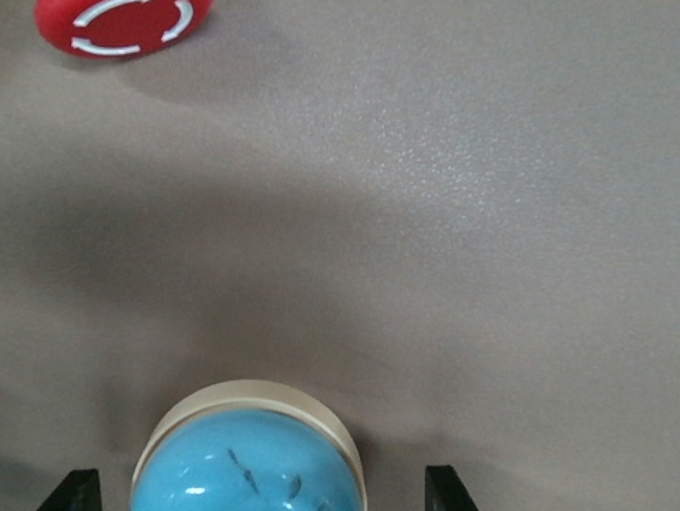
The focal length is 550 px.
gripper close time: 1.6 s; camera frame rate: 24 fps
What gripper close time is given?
The gripper close time is 1.6 s.
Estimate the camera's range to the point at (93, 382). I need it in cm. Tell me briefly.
Close to 14.5cm.
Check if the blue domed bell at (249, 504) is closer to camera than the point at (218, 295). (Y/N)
Y
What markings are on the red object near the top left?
White curved arrows
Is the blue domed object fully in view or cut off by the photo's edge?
Cut off by the bottom edge
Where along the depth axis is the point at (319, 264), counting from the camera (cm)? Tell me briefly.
About 14.6cm from the camera.
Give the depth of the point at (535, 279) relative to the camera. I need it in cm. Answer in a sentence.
I'd say 15.1cm.
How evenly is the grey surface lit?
It is lit unevenly, with soft dark shadows on the left and a brighter, glinting patch toward the upper right.
